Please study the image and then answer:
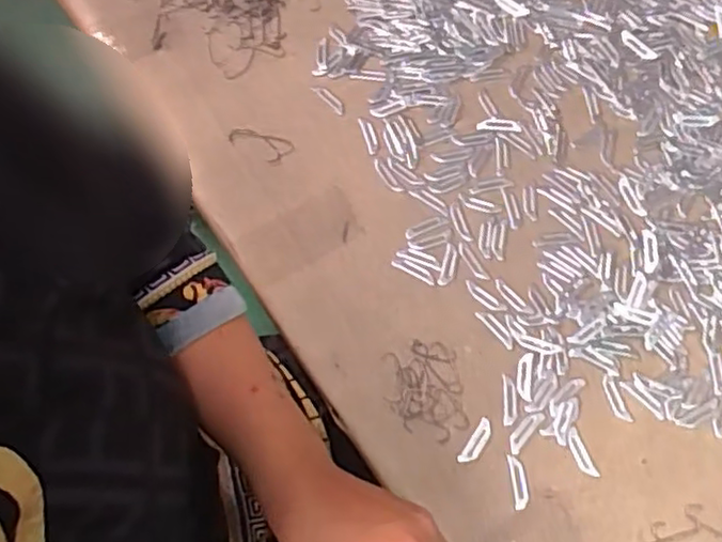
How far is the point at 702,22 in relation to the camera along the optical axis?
612mm

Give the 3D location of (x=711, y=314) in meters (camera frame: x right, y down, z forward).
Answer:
(0.255, 0.032, 0.512)

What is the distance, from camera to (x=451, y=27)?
1.979ft

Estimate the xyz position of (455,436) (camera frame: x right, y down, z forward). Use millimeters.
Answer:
(65, 115, 482)

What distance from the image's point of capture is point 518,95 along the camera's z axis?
583 millimetres

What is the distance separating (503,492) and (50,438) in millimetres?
307

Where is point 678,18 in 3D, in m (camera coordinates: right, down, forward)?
(0.278, -0.220, 0.613)

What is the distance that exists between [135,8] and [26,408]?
18.90 inches

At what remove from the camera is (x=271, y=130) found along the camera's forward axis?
1.867 feet

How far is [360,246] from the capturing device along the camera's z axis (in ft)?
1.749

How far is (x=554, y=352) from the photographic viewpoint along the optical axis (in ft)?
1.639

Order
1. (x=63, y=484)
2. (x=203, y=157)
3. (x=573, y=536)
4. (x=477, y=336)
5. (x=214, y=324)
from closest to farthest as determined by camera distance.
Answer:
(x=63, y=484), (x=214, y=324), (x=573, y=536), (x=477, y=336), (x=203, y=157)

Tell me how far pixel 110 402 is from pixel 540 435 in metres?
0.301

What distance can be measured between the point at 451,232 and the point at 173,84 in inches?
10.69

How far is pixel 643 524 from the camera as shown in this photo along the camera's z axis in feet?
1.515

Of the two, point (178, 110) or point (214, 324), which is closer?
point (214, 324)

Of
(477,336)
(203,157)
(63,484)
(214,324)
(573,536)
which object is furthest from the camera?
(203,157)

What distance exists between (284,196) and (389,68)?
14.8 cm

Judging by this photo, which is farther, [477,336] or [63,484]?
[477,336]

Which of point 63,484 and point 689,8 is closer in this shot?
point 63,484

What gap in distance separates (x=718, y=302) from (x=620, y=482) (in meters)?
0.155

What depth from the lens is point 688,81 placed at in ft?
1.927

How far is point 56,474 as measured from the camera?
26.8 centimetres
